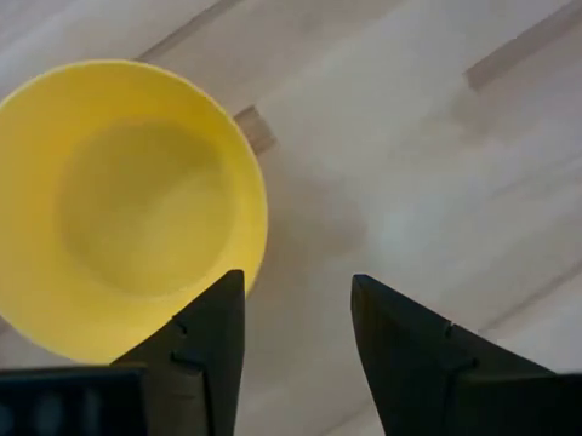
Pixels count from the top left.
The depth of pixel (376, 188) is 0.208 m.
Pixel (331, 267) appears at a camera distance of 0.210 m.
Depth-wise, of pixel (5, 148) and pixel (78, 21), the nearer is pixel (5, 148).
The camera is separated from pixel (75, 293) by 0.190 m.
